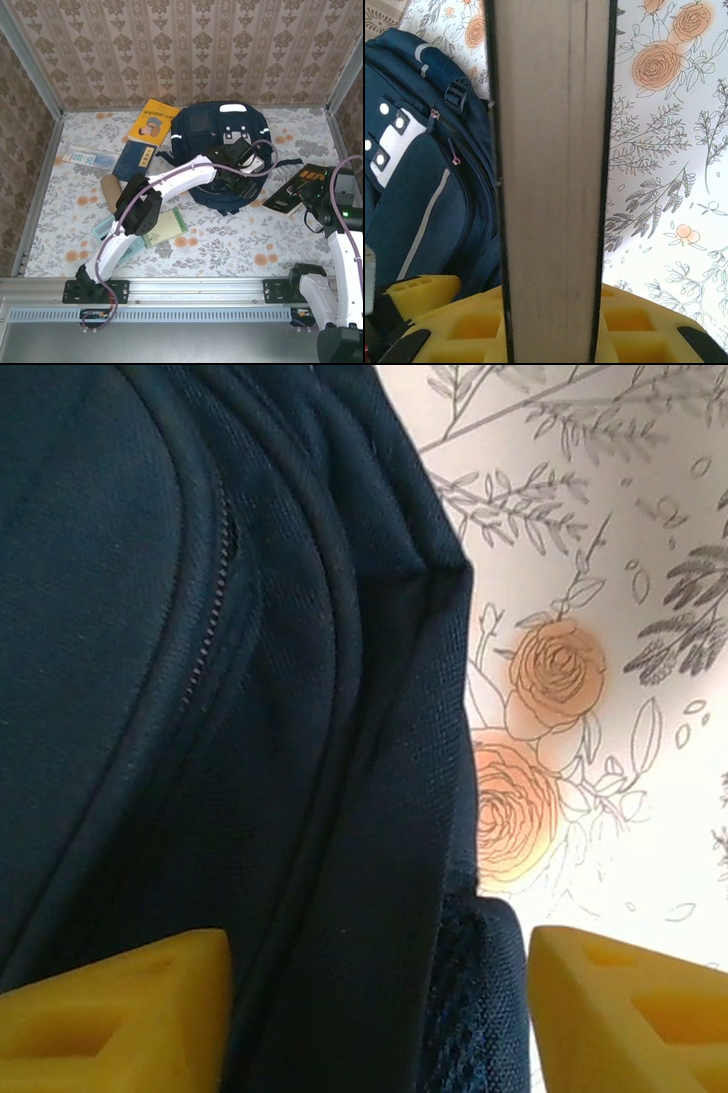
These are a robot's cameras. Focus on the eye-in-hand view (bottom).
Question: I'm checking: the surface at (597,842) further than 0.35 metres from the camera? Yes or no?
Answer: no

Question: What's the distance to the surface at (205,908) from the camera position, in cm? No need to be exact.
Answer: The depth is 11 centimetres.

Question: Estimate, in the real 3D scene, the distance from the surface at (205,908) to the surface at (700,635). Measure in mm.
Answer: The distance is about 147 millimetres.

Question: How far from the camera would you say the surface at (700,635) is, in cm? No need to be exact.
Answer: Somewhere near 17 centimetres.

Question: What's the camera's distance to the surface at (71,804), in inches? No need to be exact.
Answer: I'd say 4 inches.

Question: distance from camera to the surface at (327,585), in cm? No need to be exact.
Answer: 12 centimetres from the camera.

